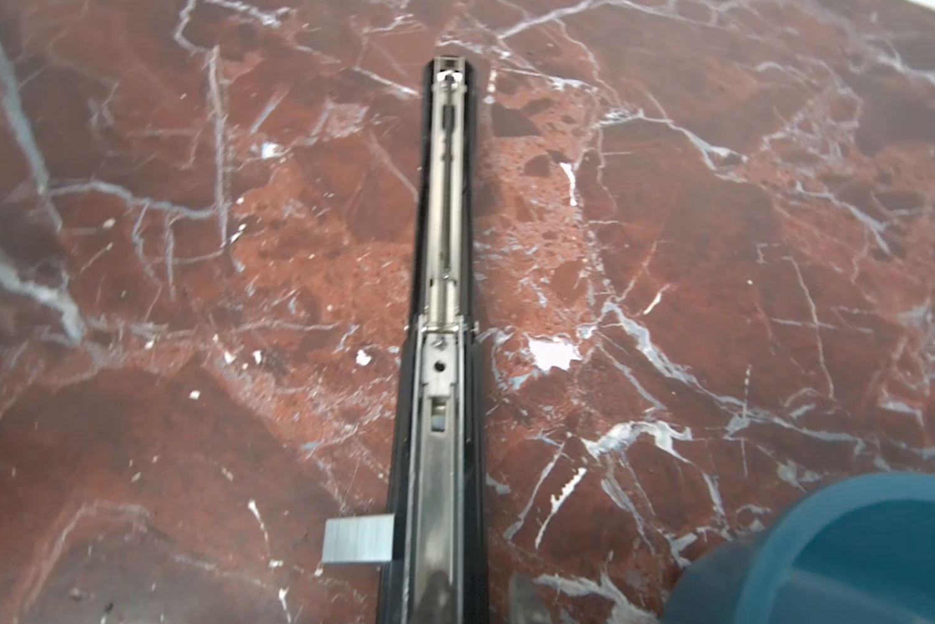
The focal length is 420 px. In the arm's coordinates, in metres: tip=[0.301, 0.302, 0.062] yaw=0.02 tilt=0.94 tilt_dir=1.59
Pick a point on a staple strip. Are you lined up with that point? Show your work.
Staple strip: pixel (359, 540)
Where the gripper would land if lowered vertically: (469, 590)
Gap right in the image ≈ -0.037 m
Gap up in the image ≈ 0.014 m
Image right, in the arm's axes = (cos(yaw), sin(yaw)) = (cos(0.02), sin(0.02)) = (1.000, 0.020)
Image up, in the arm's axes = (-sin(yaw), cos(yaw)) = (-0.020, 1.000)
Move = gap right * image right + gap up * image up = -0.037 * (1.000, 0.020) + 0.014 * (-0.020, 1.000) = (-0.037, 0.013) m
New position = tip + move = (0.301, 0.302) + (-0.037, 0.013) = (0.264, 0.315) m
Distance to move = sqrt((-0.037)^2 + 0.013^2) = 0.039 m
Lined up (within 0.02 m)? 0.039 >= 0.02, so no
